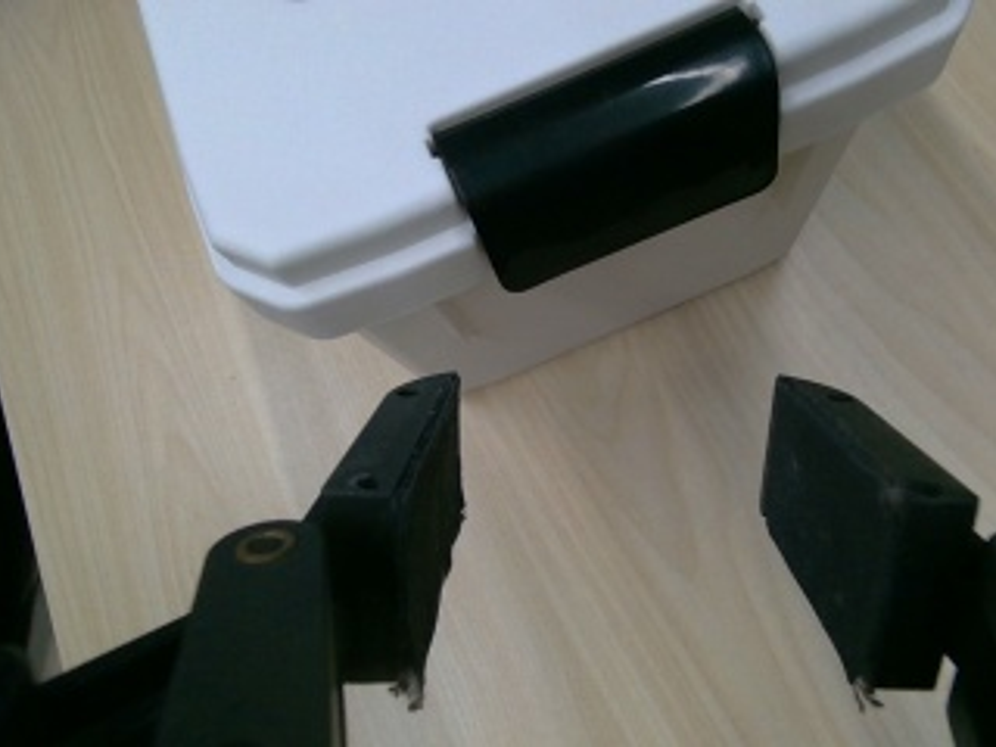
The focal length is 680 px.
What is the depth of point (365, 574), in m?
0.07
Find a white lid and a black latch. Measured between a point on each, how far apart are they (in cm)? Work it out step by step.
White lid: pixel (312, 85), depth ≈ 14.2 cm
Black latch: pixel (627, 147), depth ≈ 13.4 cm
Gap across the image ≈ 6.7 cm
Depth gap = 14.2 − 13.4 = 0.8 cm
Total distance = √(gap across the image² + depth gap²) = √(6.7² + 0.8²) = 6.7 cm
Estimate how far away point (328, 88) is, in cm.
14.2
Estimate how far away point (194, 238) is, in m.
0.31
